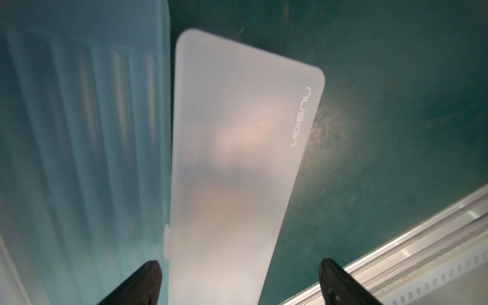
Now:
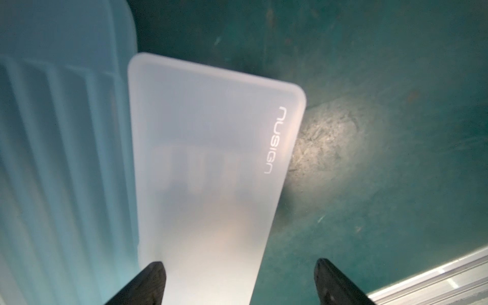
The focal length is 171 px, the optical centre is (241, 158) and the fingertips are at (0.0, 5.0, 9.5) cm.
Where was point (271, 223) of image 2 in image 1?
[288, 200]
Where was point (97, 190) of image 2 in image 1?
[129, 169]
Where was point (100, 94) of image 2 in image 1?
[138, 74]
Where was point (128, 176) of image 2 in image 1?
[161, 155]
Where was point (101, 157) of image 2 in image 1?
[137, 136]
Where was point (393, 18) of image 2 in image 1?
[380, 19]
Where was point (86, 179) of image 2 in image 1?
[120, 159]
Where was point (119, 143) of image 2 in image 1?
[154, 122]
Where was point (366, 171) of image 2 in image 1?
[359, 148]
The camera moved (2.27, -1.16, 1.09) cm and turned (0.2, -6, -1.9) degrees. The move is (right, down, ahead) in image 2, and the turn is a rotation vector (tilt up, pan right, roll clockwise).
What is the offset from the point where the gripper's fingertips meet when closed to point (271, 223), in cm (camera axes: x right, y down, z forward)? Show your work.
Match in image 1: (288, 200)
Lens distortion: small
Corrected for the turn = (288, 200) rotated by (-0.2, 6, 1.9) degrees = (306, 204)
Shift in x = 306 − 271 = 35 px
Pixels from centre = 306 − 241 = 65 px
Depth = (focal length × move right − pixels from centre × move ahead) / shift = (171 × 2.27 − 65 × 1.09) / 35 = (388.17 − 70.85) / 35 = 317.32 / 35 = 9.1 cm
Right of the camera ≈ 1.6 cm
Down from the camera ≈ 3.2 cm
Offset = (right, down, depth) − fingertips = (1.6, 3.2, 9.1) − (0.0, 5.0, 9.5) = (1.6, -1.8, -0.4) cm
If I closed now, would that point be between the fingertips? no
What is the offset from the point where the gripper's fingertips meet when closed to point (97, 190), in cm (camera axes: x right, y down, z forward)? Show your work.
Match in image 1: (129, 169)
Lens distortion: small
Corrected for the turn = (129, 169) rotated by (-0.2, 6, 1.9) degrees = (153, 166)
Shift in x = 153 − 97 = 56 px
Pixels from centre = 153 − 241 = -88 px
Depth = (focal length × move right − pixels from centre × move ahead) / shift = (171 × 2.27 − (-88) × 1.09) / 56 = (388.17 − (-95.92)) / 56 = 484.09 / 56 = 8.6 cm
Right of the camera = (x − centre x) × depth / focal length = (97 − 241) × 8.6 / 171 = -7.2 cm
Down from the camera = (y − centre y) × depth / focal length = (190 − 158) × 8.6 / 171 = 1.6 cm
Offset = (right, down, depth) − fingertips = (-7.2, 1.6, 8.6) − (0.0, 5.0, 9.5) = (-7.2, -3.4, -0.9) cm
If I closed now, would that point be between the fingertips? no
